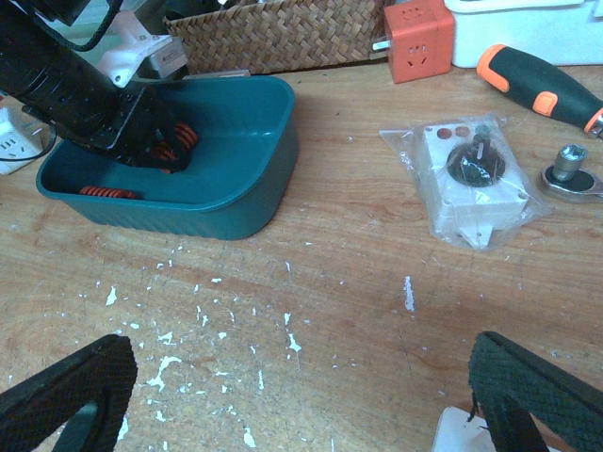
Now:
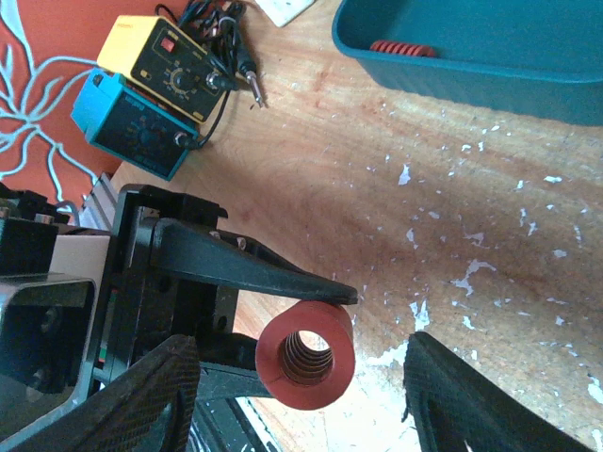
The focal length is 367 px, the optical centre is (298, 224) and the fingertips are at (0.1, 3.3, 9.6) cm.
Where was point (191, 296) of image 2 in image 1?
out of view
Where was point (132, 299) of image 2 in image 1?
out of view
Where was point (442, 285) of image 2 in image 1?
[139, 388]
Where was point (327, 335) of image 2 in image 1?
out of view
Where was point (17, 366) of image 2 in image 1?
out of view
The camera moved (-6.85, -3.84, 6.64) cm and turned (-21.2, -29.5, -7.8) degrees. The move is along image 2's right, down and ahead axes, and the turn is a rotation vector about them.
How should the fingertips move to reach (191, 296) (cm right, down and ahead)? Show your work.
Same point in image 1: out of view, so can't triangulate
Depth ≈ 17.5 cm
Right of the camera = (x - centre x) * depth / focal length = (191 - 298) * 17.5 / 367 = -5.1 cm
Down from the camera = (y - centre y) * depth / focal length = (296 - 224) * 17.5 / 367 = 3.4 cm
From the fingertips = (right, down, depth) - fingertips = (-5.1, 3.4, 17.5) - (0.1, 3.3, 9.6) = (-5.2, 0.1, 7.9) cm
Between the fingers? no
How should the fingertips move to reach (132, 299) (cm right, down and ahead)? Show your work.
Same point in image 1: out of view, so can't triangulate
Depth ≈ 14.3 cm
Right of the camera = (x - centre x) * depth / focal length = (132 - 298) * 14.3 / 367 = -6.5 cm
Down from the camera = (y - centre y) * depth / focal length = (299 - 224) * 14.3 / 367 = 2.9 cm
From the fingertips = (right, down, depth) - fingertips = (-6.5, 2.9, 14.3) - (0.1, 3.3, 9.6) = (-6.6, -0.4, 4.7) cm
Between the fingers? no
